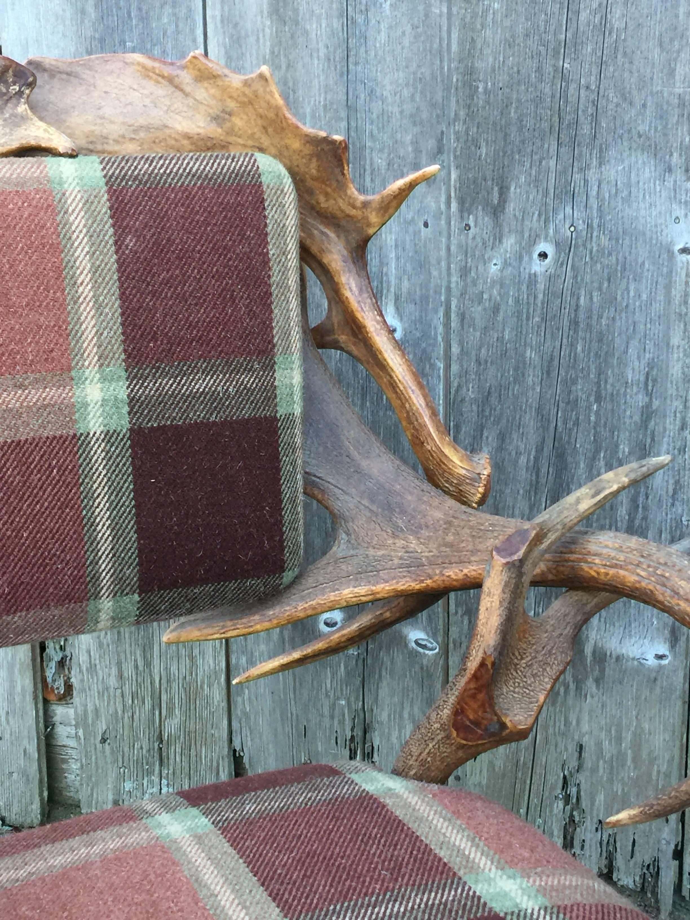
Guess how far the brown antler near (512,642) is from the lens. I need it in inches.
33.2 inches.
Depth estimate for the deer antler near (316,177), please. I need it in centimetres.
90.6 centimetres.
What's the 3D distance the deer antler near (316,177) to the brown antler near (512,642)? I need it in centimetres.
34.0 centimetres.
